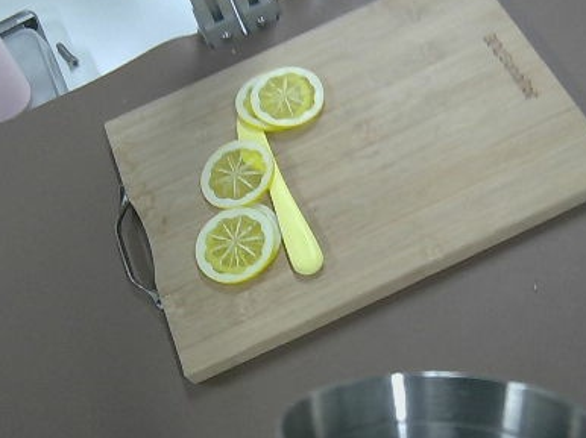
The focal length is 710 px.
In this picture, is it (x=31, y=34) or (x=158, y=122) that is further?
(x=31, y=34)

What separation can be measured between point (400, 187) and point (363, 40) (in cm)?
14.5

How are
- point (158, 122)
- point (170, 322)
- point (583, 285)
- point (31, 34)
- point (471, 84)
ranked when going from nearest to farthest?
point (583, 285) → point (170, 322) → point (471, 84) → point (158, 122) → point (31, 34)

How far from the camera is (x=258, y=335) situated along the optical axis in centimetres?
47.2

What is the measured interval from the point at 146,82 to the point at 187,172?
0.119m

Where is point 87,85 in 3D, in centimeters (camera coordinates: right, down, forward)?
(-17.8, -11.6, 65.1)

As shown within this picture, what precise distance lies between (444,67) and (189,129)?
0.674ft

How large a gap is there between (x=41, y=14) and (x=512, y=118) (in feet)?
2.003

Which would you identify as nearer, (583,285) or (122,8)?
(583,285)

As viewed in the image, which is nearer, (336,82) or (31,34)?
(336,82)

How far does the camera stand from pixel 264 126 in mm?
547

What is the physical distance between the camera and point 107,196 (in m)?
0.585

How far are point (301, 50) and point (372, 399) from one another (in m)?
0.375

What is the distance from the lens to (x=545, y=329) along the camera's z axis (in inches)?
17.36

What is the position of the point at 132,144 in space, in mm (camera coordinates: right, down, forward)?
(-126, -58, 582)

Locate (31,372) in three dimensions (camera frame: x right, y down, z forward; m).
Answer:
(-0.187, 0.111, 0.521)

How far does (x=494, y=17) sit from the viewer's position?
0.560 m

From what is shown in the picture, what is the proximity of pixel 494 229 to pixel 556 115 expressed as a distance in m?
0.102

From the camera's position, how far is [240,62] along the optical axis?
0.600m

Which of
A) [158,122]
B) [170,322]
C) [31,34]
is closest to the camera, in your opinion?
[170,322]

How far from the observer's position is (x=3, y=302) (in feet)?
1.828

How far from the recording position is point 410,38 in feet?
1.870

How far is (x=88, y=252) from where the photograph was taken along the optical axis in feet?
1.842
